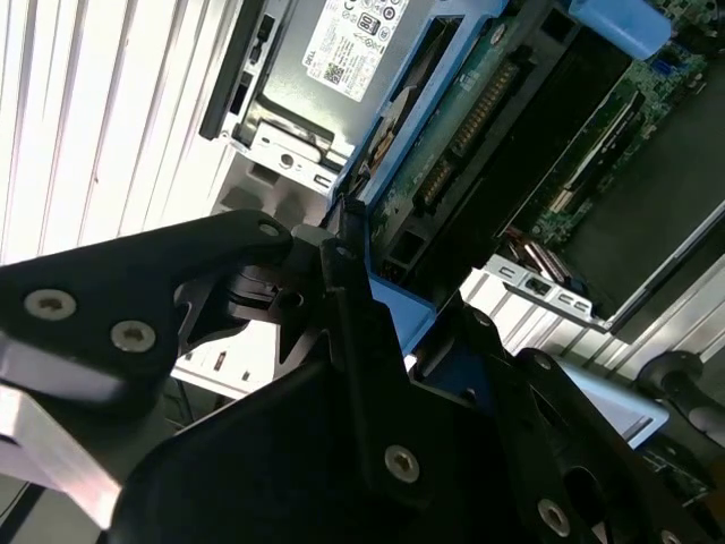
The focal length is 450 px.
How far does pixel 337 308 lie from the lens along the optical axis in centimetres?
9.5

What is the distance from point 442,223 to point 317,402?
71mm

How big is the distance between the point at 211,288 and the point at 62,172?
479 millimetres

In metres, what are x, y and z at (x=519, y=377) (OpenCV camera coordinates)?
(0.037, 0.025, 0.104)

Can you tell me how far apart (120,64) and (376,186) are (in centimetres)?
38.1

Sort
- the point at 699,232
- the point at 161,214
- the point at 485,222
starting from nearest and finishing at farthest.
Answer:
the point at 485,222, the point at 699,232, the point at 161,214

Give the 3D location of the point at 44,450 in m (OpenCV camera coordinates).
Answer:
(-0.048, 0.028, 0.068)

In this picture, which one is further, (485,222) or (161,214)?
(161,214)

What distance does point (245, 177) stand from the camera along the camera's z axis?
0.465 m

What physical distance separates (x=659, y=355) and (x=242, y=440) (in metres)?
0.670

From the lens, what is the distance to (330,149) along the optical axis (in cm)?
29.9

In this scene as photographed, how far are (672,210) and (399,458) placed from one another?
0.374 m

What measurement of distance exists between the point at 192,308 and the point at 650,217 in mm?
392

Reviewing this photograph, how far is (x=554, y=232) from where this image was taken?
0.481 meters

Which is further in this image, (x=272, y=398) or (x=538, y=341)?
(x=538, y=341)

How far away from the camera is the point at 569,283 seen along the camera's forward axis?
359 millimetres

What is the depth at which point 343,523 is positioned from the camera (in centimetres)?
6.2

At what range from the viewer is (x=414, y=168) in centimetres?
14.4

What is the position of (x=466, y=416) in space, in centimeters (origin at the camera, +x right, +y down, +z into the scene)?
(2.1, 3.0, 9.1)

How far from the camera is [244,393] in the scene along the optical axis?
24.67 inches

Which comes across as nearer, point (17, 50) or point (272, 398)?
point (272, 398)

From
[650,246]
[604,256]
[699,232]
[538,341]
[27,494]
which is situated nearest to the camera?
[699,232]

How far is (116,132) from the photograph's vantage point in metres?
0.451
